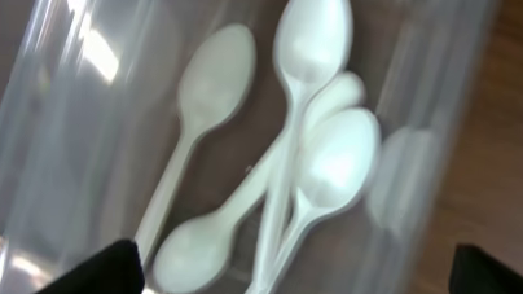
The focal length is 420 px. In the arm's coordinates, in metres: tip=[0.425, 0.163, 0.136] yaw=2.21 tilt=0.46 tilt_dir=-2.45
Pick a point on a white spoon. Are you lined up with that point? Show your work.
White spoon: pixel (216, 77)
Where the gripper would land: (301, 181)
Gap right in the picture ≈ -0.048 m
Gap up in the picture ≈ 0.056 m
Picture right, in the arm's axes = (cos(yaw), sin(yaw)) = (cos(2.21), sin(2.21)) = (-0.597, 0.803)
Picture up, in the arm's axes = (-sin(yaw), cos(yaw)) = (-0.803, -0.597)
Move = gap right · picture right + gap up · picture up = -0.048 · (-0.597, 0.803) + 0.056 · (-0.803, -0.597) = (-0.016, -0.072) m
Target = tip + move = (0.425, 0.163) + (-0.016, -0.072) = (0.409, 0.091) m
Distance to move = √((-0.016)² + (-0.072)²) = 0.074 m
Lined up (within 0.02 m)? 0.074 ≥ 0.02, so no
